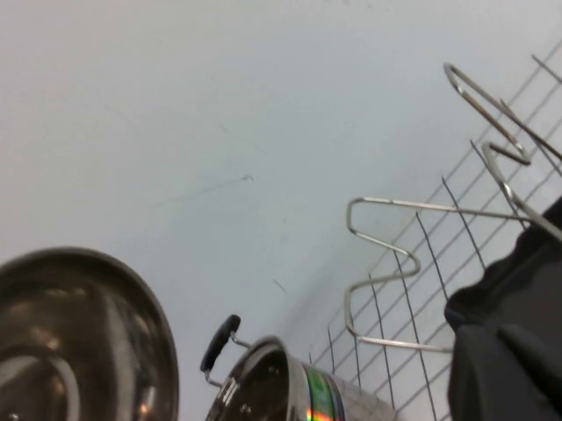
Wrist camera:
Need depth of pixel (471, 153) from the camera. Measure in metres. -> 0.566m
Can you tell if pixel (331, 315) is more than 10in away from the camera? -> yes
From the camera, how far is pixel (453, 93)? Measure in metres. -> 0.566m
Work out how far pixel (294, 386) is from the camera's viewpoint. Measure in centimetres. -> 38.1cm
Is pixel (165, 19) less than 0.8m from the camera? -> yes
